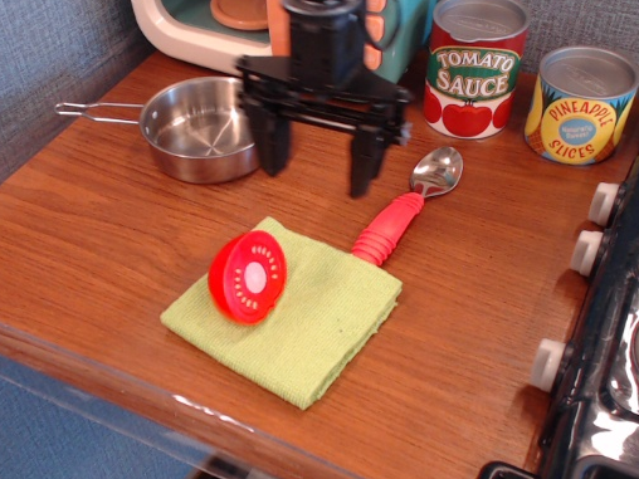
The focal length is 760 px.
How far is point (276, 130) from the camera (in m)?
0.448
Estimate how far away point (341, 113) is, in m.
0.420
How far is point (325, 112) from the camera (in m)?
0.422
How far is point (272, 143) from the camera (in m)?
0.446
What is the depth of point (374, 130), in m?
0.404
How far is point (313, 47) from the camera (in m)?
0.391
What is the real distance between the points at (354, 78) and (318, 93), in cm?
2.2
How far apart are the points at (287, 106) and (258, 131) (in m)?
0.023
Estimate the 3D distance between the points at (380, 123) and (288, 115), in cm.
5.8
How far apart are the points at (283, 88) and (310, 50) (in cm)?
5.1
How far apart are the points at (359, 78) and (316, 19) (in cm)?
5.0
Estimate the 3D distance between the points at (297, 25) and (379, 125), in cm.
6.6
